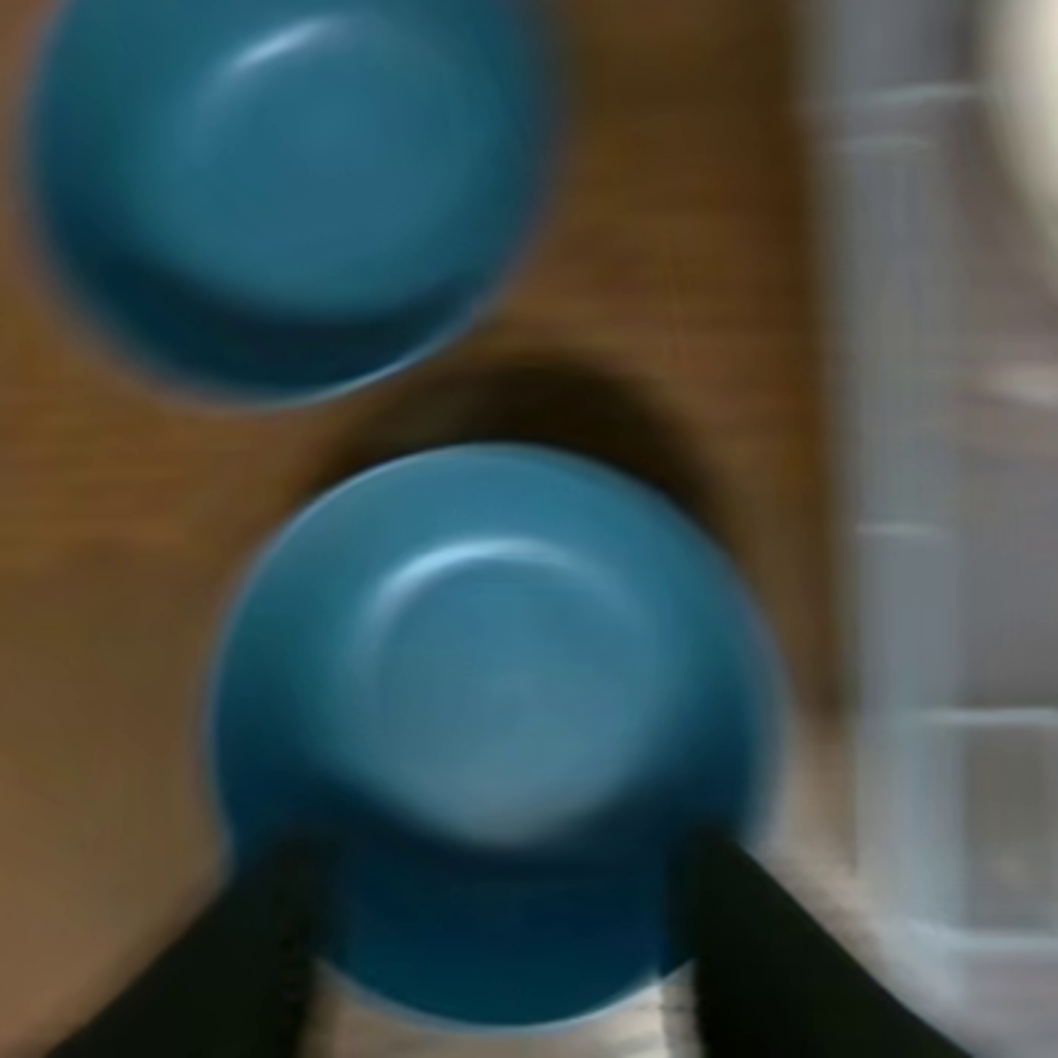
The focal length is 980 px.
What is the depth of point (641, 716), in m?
0.33
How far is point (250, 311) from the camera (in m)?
0.35
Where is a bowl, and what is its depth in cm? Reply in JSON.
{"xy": [494, 680], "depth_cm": 34.2}
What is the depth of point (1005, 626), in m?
0.32
